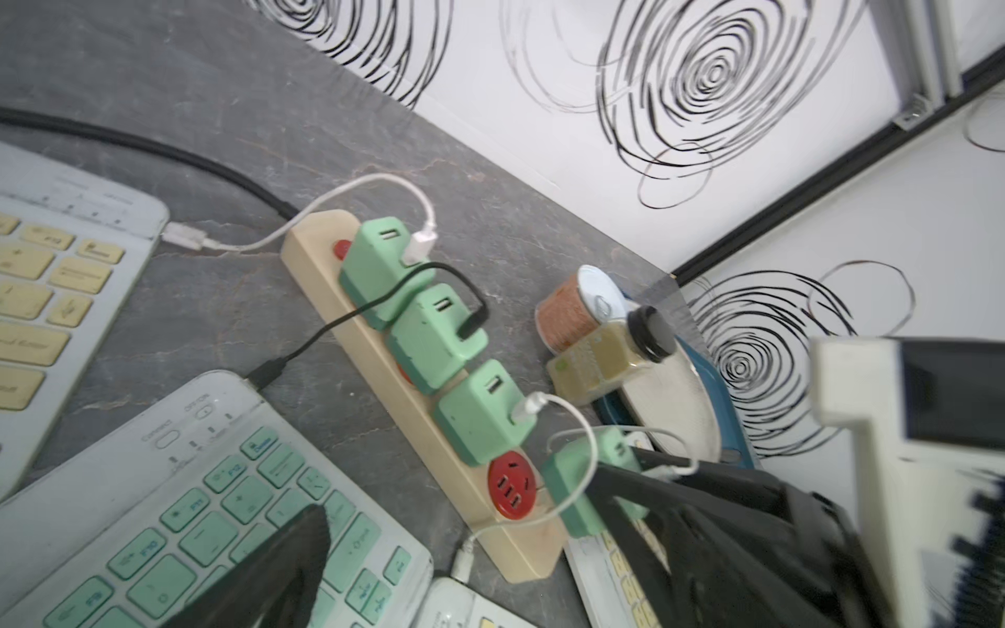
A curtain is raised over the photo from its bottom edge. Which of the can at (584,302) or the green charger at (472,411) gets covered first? the green charger
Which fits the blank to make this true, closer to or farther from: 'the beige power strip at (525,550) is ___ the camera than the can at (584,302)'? closer to
